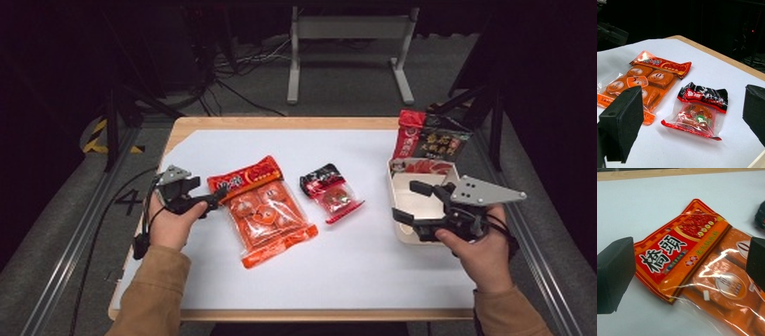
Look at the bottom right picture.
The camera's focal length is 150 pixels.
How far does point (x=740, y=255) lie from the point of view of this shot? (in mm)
203 mm
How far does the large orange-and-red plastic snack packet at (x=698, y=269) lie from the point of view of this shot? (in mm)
182 mm
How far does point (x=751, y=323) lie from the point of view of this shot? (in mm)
153 mm
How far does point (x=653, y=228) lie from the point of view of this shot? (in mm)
236 mm
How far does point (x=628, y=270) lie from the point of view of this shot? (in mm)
89 mm
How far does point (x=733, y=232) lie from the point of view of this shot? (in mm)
233 mm
